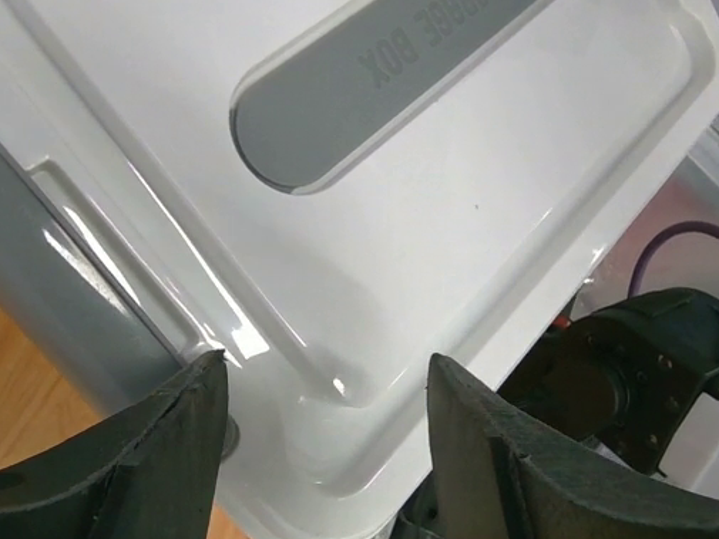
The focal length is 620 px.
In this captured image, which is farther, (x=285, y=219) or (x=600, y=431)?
(x=600, y=431)

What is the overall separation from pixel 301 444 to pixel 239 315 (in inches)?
1.54

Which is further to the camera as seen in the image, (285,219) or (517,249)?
(517,249)

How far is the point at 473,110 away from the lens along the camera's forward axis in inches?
8.31

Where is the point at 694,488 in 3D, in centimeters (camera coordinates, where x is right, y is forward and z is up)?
(13.7, 25.4, -9.0)

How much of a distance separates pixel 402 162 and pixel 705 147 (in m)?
0.449

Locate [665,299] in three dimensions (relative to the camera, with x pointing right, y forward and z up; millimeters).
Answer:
(145, 299, -14)

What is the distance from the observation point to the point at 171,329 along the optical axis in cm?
14.5

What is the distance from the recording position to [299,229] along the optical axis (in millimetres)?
173

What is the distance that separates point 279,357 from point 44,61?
92mm

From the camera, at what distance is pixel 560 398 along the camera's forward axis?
0.975 feet

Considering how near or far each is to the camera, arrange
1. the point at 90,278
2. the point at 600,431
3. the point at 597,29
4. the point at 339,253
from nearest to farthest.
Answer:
the point at 90,278, the point at 339,253, the point at 597,29, the point at 600,431

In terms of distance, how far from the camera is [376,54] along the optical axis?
19.1 centimetres

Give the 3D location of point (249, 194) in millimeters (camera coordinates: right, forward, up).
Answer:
(-30, 165, 20)

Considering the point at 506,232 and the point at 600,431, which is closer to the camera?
the point at 506,232

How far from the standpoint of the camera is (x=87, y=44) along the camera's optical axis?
0.145 m

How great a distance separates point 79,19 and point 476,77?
0.414 ft

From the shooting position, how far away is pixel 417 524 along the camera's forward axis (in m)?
0.357

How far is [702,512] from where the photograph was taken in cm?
6.4

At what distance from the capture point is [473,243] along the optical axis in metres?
0.207

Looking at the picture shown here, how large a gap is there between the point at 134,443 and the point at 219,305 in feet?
0.232

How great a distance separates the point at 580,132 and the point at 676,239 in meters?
0.316

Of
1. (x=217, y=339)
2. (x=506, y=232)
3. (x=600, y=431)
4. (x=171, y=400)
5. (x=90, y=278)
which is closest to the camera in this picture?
(x=171, y=400)
